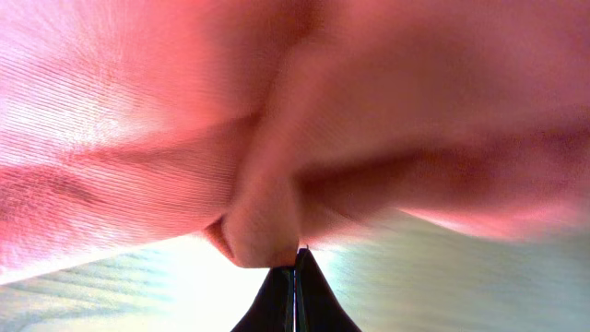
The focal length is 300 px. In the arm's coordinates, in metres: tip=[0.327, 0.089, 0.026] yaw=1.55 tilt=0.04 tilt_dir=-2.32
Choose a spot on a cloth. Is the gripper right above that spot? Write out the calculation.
Cloth: at (244, 121)
Where the gripper would land: (294, 213)
Offset right in the image ≈ -0.021 m
Offset up in the image ≈ 0.038 m
Image right, in the arm's axes = (cos(yaw), sin(yaw)) = (cos(1.55), sin(1.55)) = (0.021, 1.000)
Image up, in the arm's axes = (-sin(yaw), cos(yaw)) = (-1.000, 0.021)
Move = offset right × image right + offset up × image up = -0.021 × (0.021, 1.000) + 0.038 × (-1.000, 0.021) = (-0.038, -0.020) m
Goal = tip + move = (0.327, 0.089) + (-0.038, -0.020) = (0.289, 0.069) m
Length of the move = √((-0.038)² + (-0.020)²) = 0.043 m
Lined up (within 0.02 m)? 0.043 ≥ 0.02, so no
